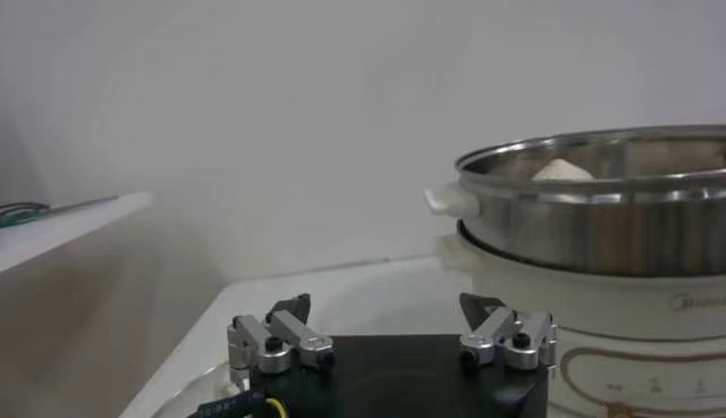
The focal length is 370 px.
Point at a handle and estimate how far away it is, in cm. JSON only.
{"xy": [452, 202], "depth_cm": 35.9}
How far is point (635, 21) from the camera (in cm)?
61.5
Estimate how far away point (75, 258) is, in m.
0.743
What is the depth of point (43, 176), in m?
0.696
